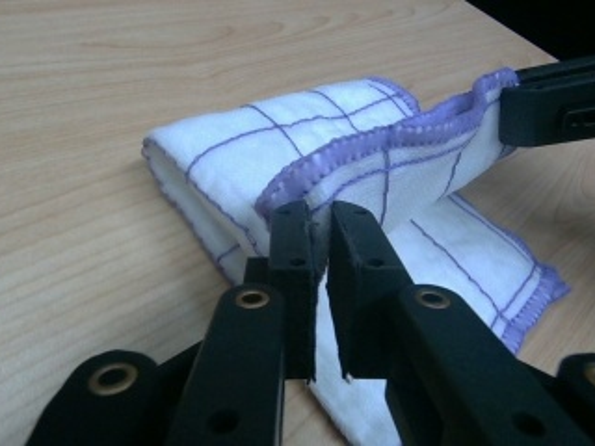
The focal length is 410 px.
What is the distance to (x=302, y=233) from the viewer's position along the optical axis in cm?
8.5

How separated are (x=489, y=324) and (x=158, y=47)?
22.5 centimetres

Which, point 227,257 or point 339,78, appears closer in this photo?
point 227,257

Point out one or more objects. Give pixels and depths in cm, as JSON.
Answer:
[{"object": "cloth", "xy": [259, 158], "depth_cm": 15.2}]

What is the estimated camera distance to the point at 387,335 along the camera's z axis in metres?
0.075

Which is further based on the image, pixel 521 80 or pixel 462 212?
pixel 462 212

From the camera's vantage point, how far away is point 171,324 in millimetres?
133

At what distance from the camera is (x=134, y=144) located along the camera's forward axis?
17.9 centimetres

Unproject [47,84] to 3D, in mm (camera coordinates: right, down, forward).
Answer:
(-120, -67, 188)

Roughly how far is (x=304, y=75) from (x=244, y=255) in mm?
158

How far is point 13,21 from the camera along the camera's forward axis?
21.1 cm

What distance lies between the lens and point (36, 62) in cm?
19.6

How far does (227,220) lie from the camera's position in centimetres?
12.8

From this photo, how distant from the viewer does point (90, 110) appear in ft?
0.607

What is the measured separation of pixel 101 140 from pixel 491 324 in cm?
18.3

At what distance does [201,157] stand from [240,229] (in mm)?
40

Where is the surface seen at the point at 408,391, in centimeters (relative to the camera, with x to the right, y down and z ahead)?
(1.8, 2.8, 6.7)
